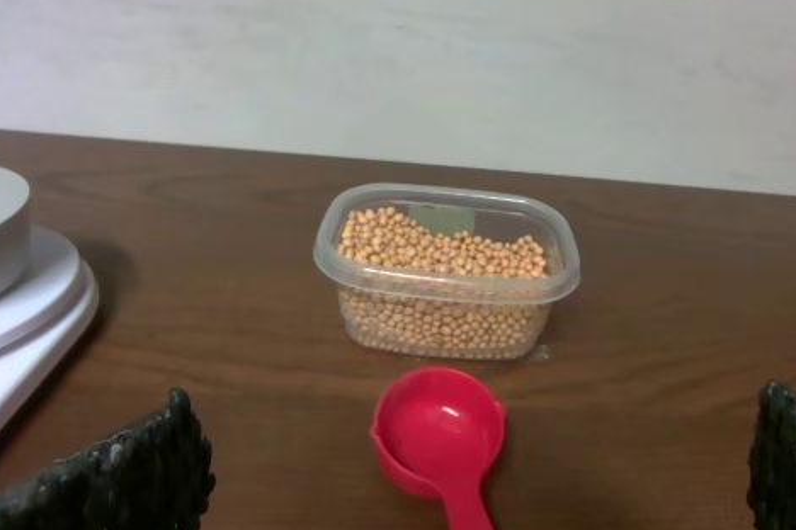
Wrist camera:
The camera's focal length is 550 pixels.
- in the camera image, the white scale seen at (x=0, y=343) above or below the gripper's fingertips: Above
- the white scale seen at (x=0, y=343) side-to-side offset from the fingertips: 243 mm left
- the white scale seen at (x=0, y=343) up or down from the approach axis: Down
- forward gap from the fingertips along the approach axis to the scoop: 154 mm
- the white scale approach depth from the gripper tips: 163 mm
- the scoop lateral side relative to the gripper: Left
